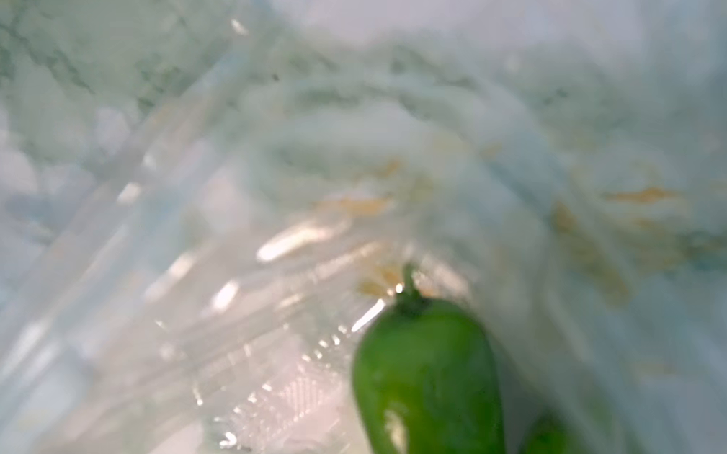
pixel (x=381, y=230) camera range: 91 mm
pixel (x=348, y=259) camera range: 96 mm
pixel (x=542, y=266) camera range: 79 mm
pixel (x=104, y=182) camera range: 120 mm
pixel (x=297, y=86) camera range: 93 mm
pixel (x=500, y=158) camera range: 79 mm
